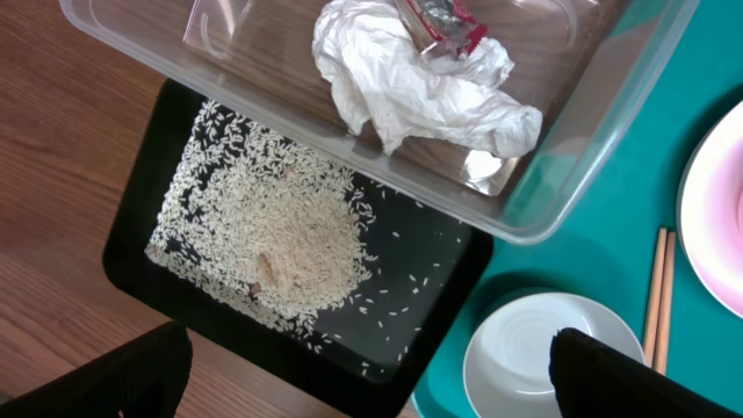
**Question:** left/right distance from the fingertips to the pink bowl at pixel <711, 199>
In centimetres, please. Answer in a sentence.
**Answer:** The horizontal offset in the image from the tool tip to the pink bowl at pixel <711, 199> is 23.7 cm right.

**Question:** What's the planar correction from the current tool axis to the black tray at pixel <369, 395>? In centimetres, please. Answer in a sentence.
**Answer:** Pointing the fingers straight at the black tray at pixel <369, 395> calls for a shift of 0.3 cm left and 21.3 cm down.

**Question:** fingertips to the pink bowl at pixel <711, 199>, forward component along the gripper's axis only? In centimetres, please. Answer in a sentence.
**Answer:** Projected onto the approach axis, the distance from the fingertips to the pink bowl at pixel <711, 199> comes to 16.8 cm.

**Question:** From the tips of the fingers, how far forward along the approach axis is the black tray at pixel <369, 395>? In centimetres, please. Answer in a sentence.
**Answer:** Moving straight along its axis, the tool tip reaches the level of the black tray at pixel <369, 395> after 15.0 cm.

